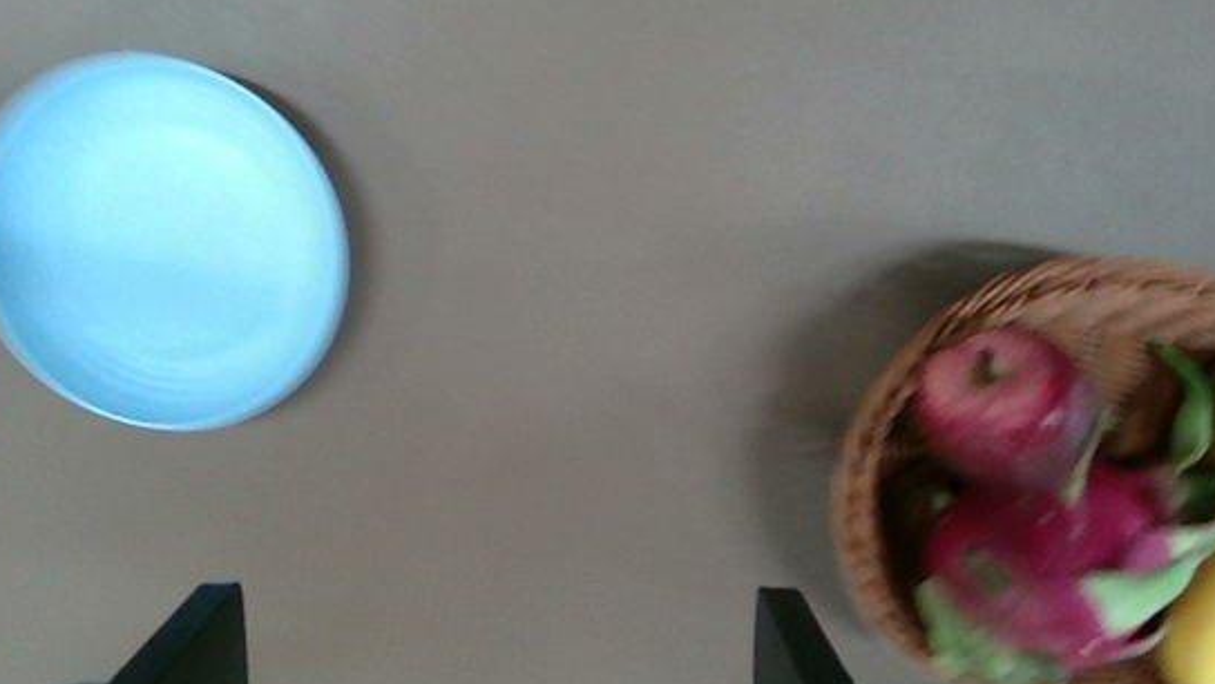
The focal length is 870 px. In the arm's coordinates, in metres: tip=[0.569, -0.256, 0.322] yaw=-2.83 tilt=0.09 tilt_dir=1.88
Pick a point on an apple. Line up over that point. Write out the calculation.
Apple: pixel (1006, 410)
Spot straight below the gripper: (535, 317)
Offset right in the image ≈ 0.200 m
Offset up in the image ≈ -0.020 m
Image right, in the arm's axes = (cos(yaw), sin(yaw)) = (cos(-2.83), sin(-2.83)) = (-0.952, -0.307)
Image up, in the arm's axes = (-sin(yaw), cos(yaw)) = (0.307, -0.952)
Move = offset right · image right + offset up · image up = 0.200 · (-0.952, -0.307) + (-0.020) · (0.307, -0.952) = (-0.197, -0.042) m
Goal = tip + move = (0.569, -0.256) + (-0.197, -0.042) = (0.372, -0.298) m
Distance to move = √((-0.197)² + (-0.042)²) = 0.201 m
Lined up before the move (within 0.02 m)? 0.201 ≥ 0.02, so no
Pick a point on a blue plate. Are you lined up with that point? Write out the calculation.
Blue plate: pixel (157, 238)
Spot straight below the gripper: (535, 317)
Offset right in the image ≈ -0.204 m
Offset up in the image ≈ 0.049 m
Image right, in the arm's axes = (cos(yaw), sin(yaw)) = (cos(-2.83), sin(-2.83)) = (-0.952, -0.307)
Image up, in the arm's axes = (-sin(yaw), cos(yaw)) = (0.307, -0.952)
Move = offset right · image right + offset up · image up = -0.204 · (-0.952, -0.307) + 0.049 · (0.307, -0.952) = (0.209, 0.016) m
Goal = tip + move = (0.569, -0.256) + (0.209, 0.016) = (0.778, -0.240) m
Distance to move = √(0.209² + 0.016²) = 0.210 m
Lined up (within 0.02 m)? 0.210 ≥ 0.02, so no
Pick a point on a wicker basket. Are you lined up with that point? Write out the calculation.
Wicker basket: pixel (1106, 309)
Spot straight below the gripper: (535, 317)
Offset right in the image ≈ 0.300 m
Offset up in the image ≈ 0.003 m
Image right, in the arm's axes = (cos(yaw), sin(yaw)) = (cos(-2.83), sin(-2.83)) = (-0.952, -0.307)
Image up, in the arm's axes = (-sin(yaw), cos(yaw)) = (0.307, -0.952)
Move = offset right · image right + offset up · image up = 0.300 · (-0.952, -0.307) + 0.003 · (0.307, -0.952) = (-0.285, -0.095) m
Goal = tip + move = (0.569, -0.256) + (-0.285, -0.095) = (0.284, -0.351) m
Distance to move = √((-0.285)² + (-0.095)²) = 0.300 m
Lined up (within 0.02 m)? 0.300 ≥ 0.02, so no
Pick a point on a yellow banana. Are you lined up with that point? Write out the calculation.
Yellow banana: pixel (1213, 622)
Spot straight below the gripper: (535, 317)
Offset right in the image ≈ 0.322 m
Offset up in the image ≈ -0.137 m
Image right, in the arm's axes = (cos(yaw), sin(yaw)) = (cos(-2.83), sin(-2.83)) = (-0.952, -0.307)
Image up, in the arm's axes = (-sin(yaw), cos(yaw)) = (0.307, -0.952)
Move = offset right · image right + offset up · image up = 0.322 · (-0.952, -0.307) + (-0.137) · (0.307, -0.952) = (-0.349, 0.032) m
Goal = tip + move = (0.569, -0.256) + (-0.349, 0.032) = (0.220, -0.224) m
Distance to move = √((-0.349)² + 0.032²) = 0.350 m
Lined up (within 0.02 m)? 0.350 ≥ 0.02, so no
